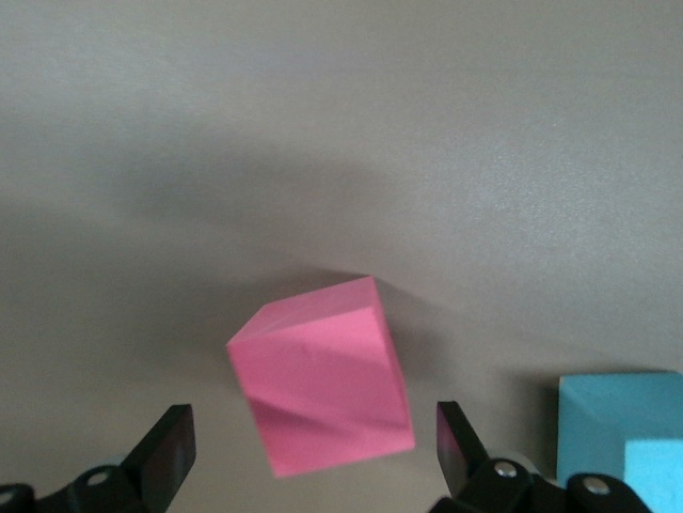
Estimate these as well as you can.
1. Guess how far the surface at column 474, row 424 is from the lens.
21.6 cm
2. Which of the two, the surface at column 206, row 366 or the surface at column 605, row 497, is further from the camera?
the surface at column 206, row 366
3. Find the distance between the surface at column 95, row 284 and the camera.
21.9 cm
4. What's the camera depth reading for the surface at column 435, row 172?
19.9 cm
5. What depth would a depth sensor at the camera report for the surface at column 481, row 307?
20.7 cm
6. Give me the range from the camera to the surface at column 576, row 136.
19.2 cm
